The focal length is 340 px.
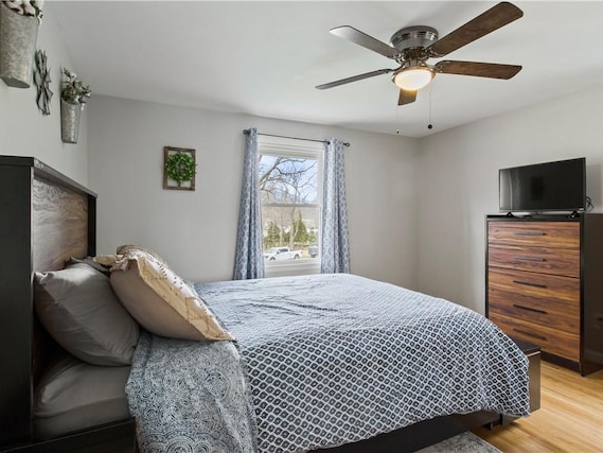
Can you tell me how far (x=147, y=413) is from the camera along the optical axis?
1.07 metres

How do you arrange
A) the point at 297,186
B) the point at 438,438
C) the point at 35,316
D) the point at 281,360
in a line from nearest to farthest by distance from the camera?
the point at 35,316 < the point at 281,360 < the point at 438,438 < the point at 297,186

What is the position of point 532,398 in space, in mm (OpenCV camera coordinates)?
(1404, 1042, 2046)

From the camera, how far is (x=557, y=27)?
2101 millimetres

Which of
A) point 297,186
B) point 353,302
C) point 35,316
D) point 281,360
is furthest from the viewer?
point 297,186

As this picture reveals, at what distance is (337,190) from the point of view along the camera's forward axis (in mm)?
4197

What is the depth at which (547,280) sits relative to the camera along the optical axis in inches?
118

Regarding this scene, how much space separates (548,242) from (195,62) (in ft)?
11.0

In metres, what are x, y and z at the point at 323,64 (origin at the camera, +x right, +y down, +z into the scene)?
(0.17, -1.26, 2.62)

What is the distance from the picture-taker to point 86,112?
3.23 meters

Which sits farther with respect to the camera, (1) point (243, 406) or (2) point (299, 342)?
(2) point (299, 342)

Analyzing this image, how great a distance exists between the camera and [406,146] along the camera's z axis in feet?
15.9

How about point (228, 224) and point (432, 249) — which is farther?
point (432, 249)

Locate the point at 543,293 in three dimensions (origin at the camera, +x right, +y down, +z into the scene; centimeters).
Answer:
(218, 60, 303)

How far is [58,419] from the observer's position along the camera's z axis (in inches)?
40.5

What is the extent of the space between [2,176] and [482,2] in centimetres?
233

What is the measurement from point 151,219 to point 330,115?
7.38 feet

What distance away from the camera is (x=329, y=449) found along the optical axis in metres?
1.48

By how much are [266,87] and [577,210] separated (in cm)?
297

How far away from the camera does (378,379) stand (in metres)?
1.52

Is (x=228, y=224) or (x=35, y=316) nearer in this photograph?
(x=35, y=316)

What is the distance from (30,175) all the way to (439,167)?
15.0 feet

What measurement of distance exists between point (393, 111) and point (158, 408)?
356 centimetres
